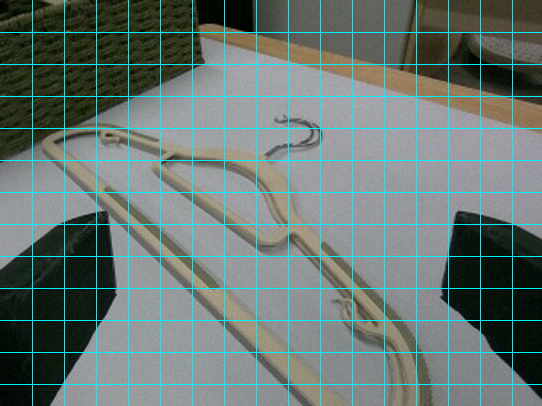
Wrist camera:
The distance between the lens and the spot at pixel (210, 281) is 0.247 m.
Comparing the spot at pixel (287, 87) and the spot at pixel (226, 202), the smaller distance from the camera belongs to the spot at pixel (226, 202).
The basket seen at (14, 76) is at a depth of 0.341 m.
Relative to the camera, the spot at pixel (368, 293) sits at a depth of 0.240 m.
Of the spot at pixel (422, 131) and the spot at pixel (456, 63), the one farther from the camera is the spot at pixel (456, 63).
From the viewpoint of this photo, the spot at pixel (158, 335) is 0.223 m away.
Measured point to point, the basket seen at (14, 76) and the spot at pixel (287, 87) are 0.291 m apart.
